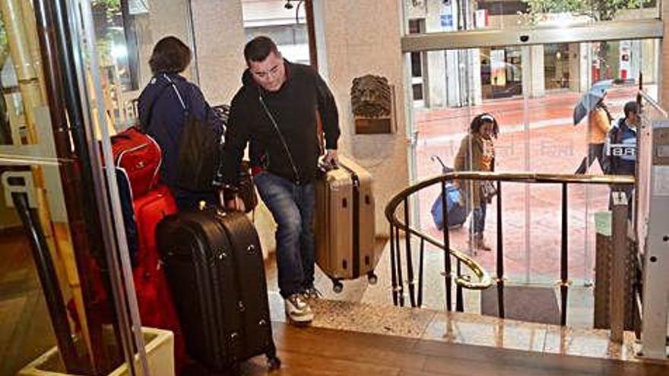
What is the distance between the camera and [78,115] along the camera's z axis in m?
1.38

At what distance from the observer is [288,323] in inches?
121

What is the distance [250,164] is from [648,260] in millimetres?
1739

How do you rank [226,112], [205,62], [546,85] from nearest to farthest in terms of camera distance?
[226,112] < [205,62] < [546,85]

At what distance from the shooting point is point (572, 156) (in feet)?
21.0

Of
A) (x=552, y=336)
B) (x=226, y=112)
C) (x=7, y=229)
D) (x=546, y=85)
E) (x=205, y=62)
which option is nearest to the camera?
(x=7, y=229)

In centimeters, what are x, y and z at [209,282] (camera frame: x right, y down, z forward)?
(-45, 34, 236)

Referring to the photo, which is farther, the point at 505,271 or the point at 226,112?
the point at 505,271

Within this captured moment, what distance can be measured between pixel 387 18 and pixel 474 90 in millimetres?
1220

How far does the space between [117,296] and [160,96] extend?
1.60 m

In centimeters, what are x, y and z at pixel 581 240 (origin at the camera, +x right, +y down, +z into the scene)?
(247, 52, 656)

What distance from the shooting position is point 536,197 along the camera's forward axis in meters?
6.91

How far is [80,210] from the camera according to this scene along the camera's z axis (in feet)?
4.97

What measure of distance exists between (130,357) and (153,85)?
1638 millimetres

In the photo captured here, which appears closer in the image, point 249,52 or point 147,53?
point 249,52

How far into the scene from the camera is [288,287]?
3.09 meters

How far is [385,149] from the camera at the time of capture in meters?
5.98

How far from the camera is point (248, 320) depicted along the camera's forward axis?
2.49m

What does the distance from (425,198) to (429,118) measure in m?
0.82

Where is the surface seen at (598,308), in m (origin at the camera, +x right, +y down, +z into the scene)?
(1.62, 0.74, 4.04)

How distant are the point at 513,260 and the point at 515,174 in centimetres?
361

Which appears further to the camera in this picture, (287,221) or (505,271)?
(505,271)

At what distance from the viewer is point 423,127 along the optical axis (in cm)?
644
